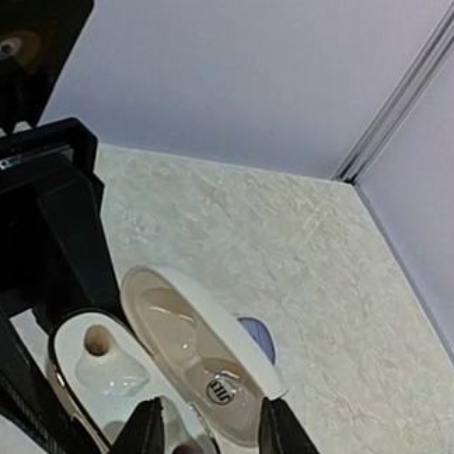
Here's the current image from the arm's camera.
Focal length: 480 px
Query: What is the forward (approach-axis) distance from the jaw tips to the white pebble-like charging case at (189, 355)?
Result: 18 millimetres
